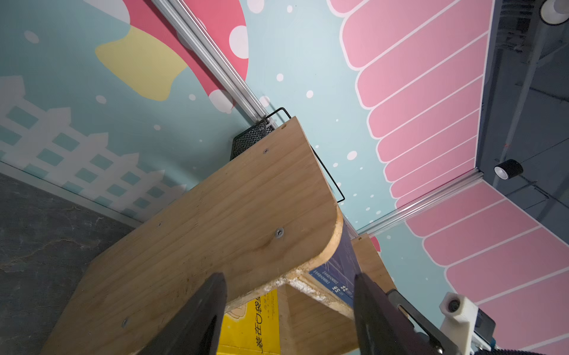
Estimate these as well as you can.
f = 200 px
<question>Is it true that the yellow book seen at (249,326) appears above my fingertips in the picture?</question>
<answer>no</answer>
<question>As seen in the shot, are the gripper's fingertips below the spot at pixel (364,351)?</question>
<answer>no</answer>
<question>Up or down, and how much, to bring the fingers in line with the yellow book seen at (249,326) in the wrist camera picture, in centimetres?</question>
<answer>24.3 down</answer>
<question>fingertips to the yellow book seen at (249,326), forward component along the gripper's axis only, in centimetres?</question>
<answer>11.0</answer>
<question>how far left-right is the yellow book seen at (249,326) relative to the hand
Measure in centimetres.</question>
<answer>5.6 left</answer>
